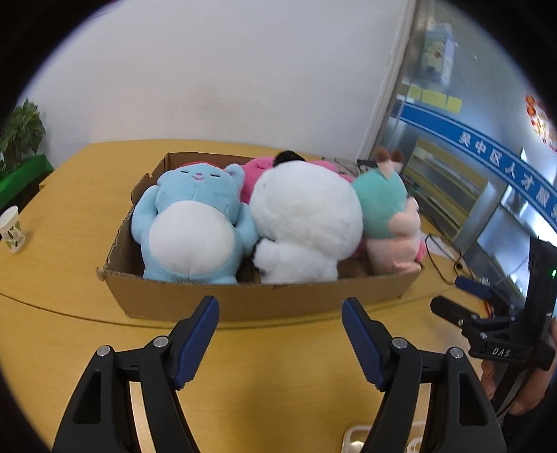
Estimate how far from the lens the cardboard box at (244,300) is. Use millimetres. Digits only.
205
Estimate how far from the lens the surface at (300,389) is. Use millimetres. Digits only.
194
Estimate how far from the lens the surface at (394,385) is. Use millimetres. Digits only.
50
